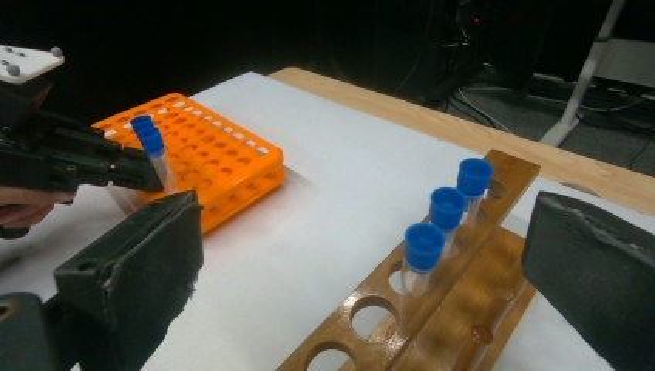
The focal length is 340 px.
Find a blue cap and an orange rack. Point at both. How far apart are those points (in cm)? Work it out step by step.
Blue cap: pixel (424, 235), depth ≈ 14.5 cm
Orange rack: pixel (226, 163), depth ≈ 33.0 cm
Gap in the image plane ≈ 14.7 cm
Depth gap = 33.0 - 14.5 = 18.5 cm
Total distance = sqrt(gap in the image plane^2 + depth gap^2) = sqrt(14.7^2 + 18.5^2) = 23.6 cm
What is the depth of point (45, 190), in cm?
24.8
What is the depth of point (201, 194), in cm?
29.6
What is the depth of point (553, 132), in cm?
144.8
